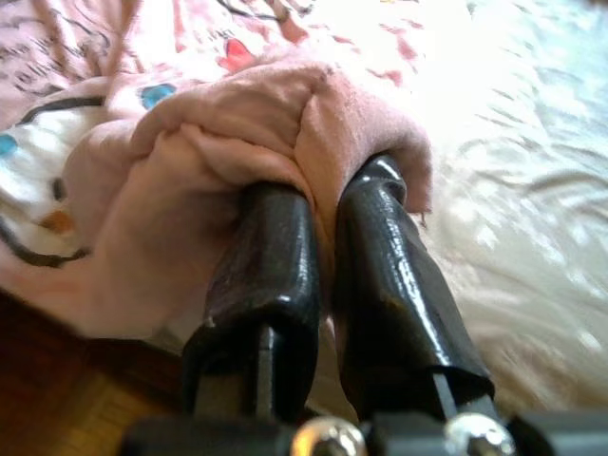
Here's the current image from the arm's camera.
(1) Say the depth of the spot at (x=374, y=28). (in cm) No need to be exact.
Solution: 62
(2) Say the depth of the spot at (x=53, y=155). (in cm) No need to be exact.
Solution: 34
(3) Say the depth of the spot at (x=364, y=124). (in cm) No need to be exact.
Solution: 8
(4) Say the depth of the spot at (x=534, y=265). (in cm) No need to be exact.
Solution: 44
